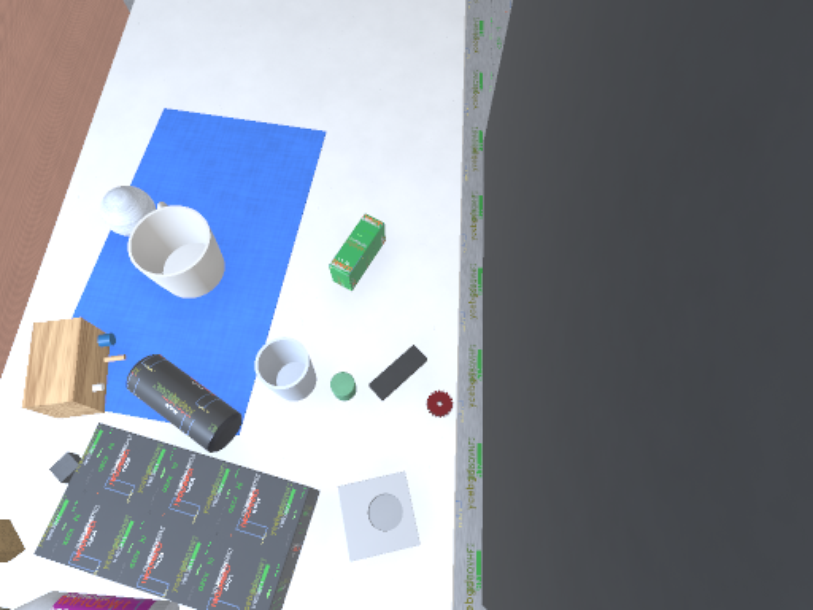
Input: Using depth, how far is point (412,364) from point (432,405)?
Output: Around 2.2 in
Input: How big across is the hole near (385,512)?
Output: Around 1.4 in
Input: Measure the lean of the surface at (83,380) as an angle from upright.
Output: Around 1 deg
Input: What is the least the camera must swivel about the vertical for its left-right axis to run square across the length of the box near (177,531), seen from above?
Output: Around 75 deg
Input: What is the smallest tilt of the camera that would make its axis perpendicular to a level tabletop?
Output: Around 22 deg
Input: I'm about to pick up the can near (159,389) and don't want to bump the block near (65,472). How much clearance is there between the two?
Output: Around 3.6 in
